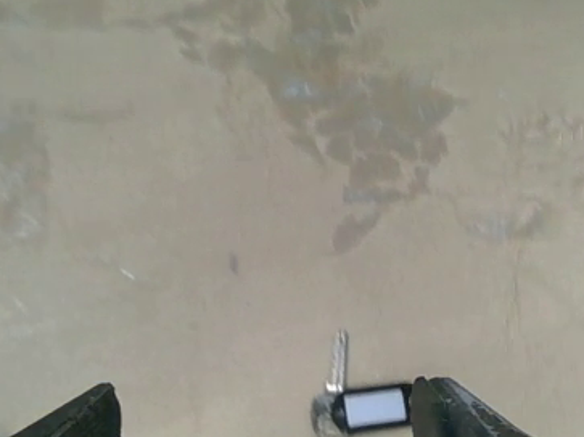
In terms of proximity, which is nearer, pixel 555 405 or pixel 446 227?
pixel 555 405

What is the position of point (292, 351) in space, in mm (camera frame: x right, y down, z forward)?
(0, 67, 344)

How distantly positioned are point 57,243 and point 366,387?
17.2 centimetres

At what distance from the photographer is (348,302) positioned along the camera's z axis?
1.164ft

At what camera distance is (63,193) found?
0.364 meters

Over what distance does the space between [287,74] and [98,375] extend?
0.634 feet

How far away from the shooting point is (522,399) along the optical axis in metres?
0.344

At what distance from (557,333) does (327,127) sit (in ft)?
0.548

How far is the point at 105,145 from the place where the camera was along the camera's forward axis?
0.375 m

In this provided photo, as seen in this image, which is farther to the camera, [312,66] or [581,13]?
[581,13]

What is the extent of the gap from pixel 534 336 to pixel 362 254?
101mm

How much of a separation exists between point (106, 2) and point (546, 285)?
0.959 ft

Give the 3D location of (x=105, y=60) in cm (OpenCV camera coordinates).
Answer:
(-10.3, -8.7, 39.4)

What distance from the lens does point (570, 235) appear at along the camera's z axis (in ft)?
1.242

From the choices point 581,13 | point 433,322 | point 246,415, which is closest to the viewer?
point 246,415

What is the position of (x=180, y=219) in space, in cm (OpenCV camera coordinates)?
(-5.7, 0.1, 36.4)

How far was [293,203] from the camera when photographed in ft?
1.221

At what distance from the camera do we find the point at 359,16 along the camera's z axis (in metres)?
0.417

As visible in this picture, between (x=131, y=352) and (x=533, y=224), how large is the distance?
0.225 metres

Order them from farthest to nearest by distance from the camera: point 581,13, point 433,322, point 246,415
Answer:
1. point 581,13
2. point 433,322
3. point 246,415

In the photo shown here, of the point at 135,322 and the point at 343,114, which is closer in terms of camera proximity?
the point at 135,322

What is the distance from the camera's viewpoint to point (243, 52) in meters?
0.403

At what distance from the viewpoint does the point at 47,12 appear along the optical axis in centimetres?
40.1
